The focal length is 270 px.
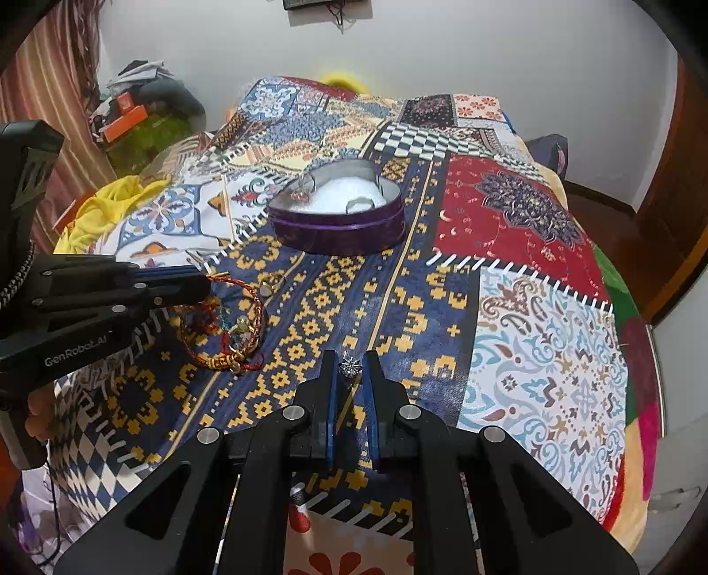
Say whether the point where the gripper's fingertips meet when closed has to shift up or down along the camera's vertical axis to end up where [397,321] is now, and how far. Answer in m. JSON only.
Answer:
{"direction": "up", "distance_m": 0.021}

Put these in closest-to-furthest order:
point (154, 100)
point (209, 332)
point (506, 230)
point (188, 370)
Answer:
1. point (188, 370)
2. point (209, 332)
3. point (506, 230)
4. point (154, 100)

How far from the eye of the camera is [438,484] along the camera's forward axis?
4.7cm

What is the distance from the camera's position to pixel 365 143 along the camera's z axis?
0.957 ft

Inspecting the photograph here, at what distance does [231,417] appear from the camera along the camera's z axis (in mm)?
116

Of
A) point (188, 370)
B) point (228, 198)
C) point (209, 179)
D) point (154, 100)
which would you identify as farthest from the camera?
point (154, 100)

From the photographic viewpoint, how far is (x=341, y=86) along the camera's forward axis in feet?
3.650

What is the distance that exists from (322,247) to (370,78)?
135.4cm

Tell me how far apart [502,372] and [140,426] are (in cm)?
19.1

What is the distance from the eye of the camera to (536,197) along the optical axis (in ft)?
0.686

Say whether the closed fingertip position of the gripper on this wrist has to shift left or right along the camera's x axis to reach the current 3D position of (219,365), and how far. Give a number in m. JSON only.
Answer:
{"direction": "left", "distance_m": 0.071}

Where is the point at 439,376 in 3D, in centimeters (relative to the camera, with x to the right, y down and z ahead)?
(4.5, 4.0, 12.0)

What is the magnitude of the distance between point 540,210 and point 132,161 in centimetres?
185.1

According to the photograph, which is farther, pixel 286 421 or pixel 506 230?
pixel 506 230

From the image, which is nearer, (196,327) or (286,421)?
(286,421)

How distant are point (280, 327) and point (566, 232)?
245 millimetres

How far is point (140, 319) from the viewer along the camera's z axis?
10.0 cm

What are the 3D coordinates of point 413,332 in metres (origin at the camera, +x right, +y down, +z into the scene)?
(0.036, 0.021, 0.138)

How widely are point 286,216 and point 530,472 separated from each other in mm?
191

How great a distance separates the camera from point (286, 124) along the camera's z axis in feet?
1.167

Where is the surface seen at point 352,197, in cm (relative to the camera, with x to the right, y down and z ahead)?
(0.6, -7.3, 20.2)

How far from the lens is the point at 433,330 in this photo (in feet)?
0.446

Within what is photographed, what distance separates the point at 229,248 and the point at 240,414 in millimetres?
141

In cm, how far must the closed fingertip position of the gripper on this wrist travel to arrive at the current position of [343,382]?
0.8

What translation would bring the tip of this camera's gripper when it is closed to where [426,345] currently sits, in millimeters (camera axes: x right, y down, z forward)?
(40, -10, 2)

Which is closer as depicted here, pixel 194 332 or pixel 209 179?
pixel 194 332

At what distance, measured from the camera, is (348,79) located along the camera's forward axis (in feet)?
3.529
